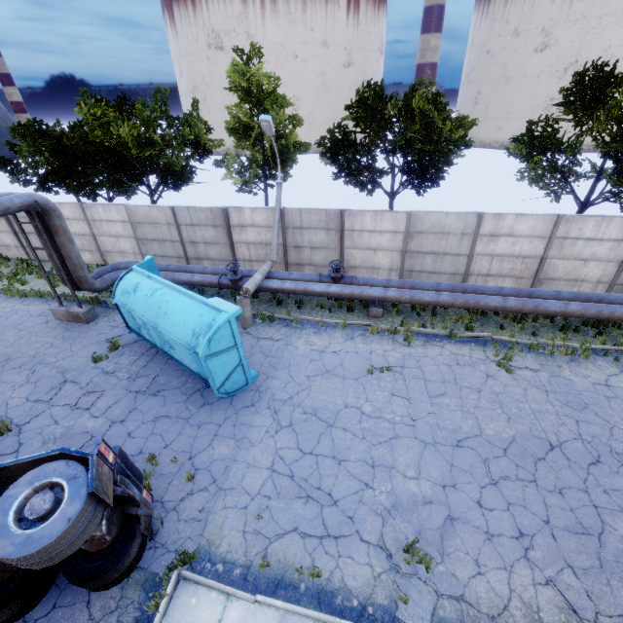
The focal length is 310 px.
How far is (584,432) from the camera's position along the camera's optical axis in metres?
8.28

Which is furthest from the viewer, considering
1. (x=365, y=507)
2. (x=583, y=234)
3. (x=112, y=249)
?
(x=112, y=249)

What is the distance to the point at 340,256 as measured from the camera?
1540 centimetres

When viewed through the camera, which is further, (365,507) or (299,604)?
(365,507)

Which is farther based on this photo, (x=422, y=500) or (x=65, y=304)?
(x=65, y=304)

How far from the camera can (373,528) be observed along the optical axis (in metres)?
6.52

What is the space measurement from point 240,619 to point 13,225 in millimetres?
24261

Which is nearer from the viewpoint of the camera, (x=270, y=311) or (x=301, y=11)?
(x=270, y=311)

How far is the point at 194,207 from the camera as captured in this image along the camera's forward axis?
1559 centimetres

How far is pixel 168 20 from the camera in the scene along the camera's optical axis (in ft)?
229

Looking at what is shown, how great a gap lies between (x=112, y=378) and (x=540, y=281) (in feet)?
58.1

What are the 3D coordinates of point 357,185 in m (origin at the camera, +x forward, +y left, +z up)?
(17.83, -2.65, 7.21)

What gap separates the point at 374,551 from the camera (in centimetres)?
618

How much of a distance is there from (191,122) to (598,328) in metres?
23.6

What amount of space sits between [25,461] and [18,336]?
1110cm

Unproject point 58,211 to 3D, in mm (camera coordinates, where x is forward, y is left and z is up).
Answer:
(12078, 9795, 3869)

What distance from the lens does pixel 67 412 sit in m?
9.42

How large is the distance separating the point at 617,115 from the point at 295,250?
13.6 meters

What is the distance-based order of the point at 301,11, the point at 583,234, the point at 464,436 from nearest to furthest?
1. the point at 464,436
2. the point at 583,234
3. the point at 301,11

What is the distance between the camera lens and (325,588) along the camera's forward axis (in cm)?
571

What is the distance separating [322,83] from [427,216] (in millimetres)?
70452

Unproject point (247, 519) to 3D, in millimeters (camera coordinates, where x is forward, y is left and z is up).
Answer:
(6742, 1380, -4498)

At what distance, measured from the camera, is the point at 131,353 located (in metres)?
11.7
